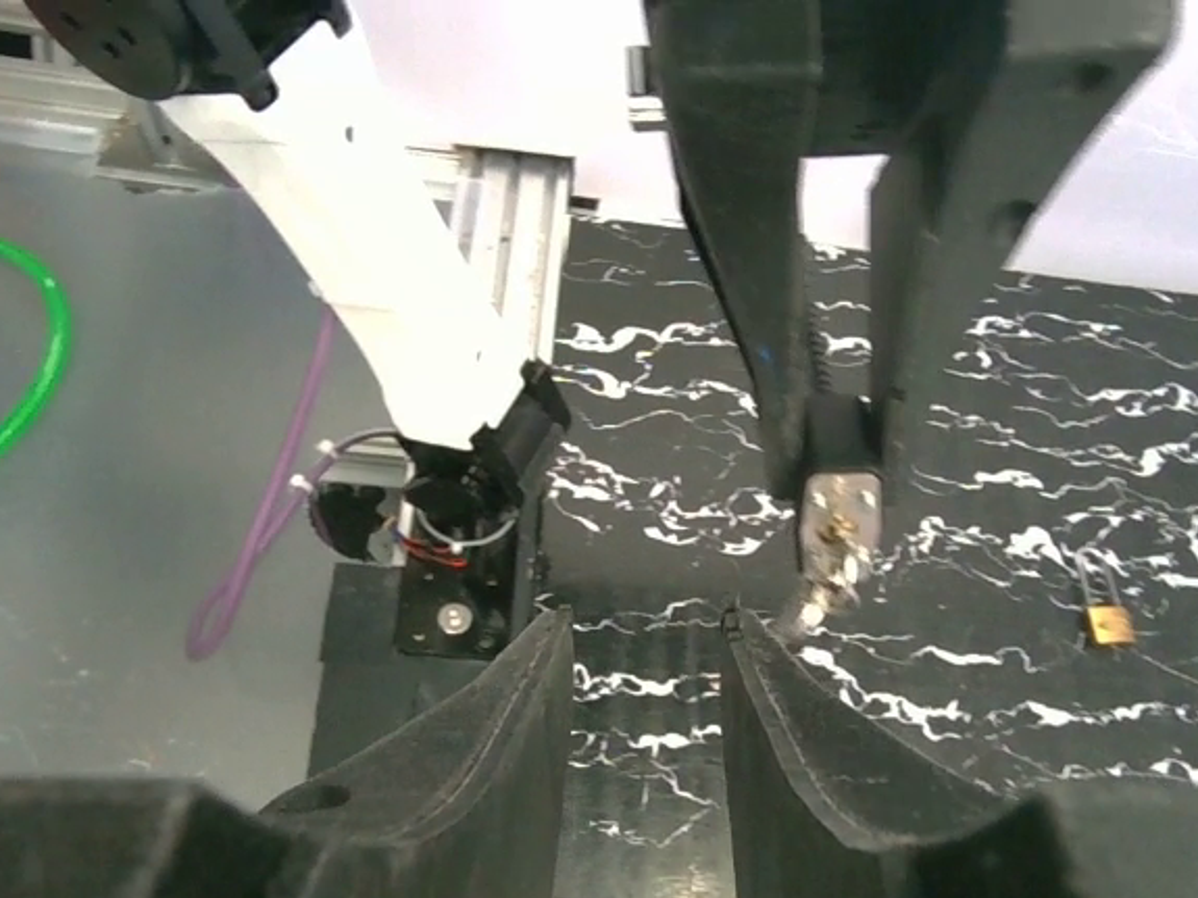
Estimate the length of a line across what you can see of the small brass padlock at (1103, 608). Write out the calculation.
Physical span ≈ 7.4 cm
Edges: (1087, 549), (1114, 645)
Span in the image = √((1114 - 1087)² + (645 - 549)²) = 100 px
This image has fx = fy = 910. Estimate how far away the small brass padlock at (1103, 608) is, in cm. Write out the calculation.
Depth = focal length · physical span / span in the image = 910 · 7.4 / 100 = 67.3 cm
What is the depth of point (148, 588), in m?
0.544
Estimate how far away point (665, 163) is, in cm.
72.7
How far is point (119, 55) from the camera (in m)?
0.290
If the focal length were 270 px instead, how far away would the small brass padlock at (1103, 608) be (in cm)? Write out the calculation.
Depth = focal length · physical span / span in the image = 270 · 7.4 / 100 = 20.0 cm
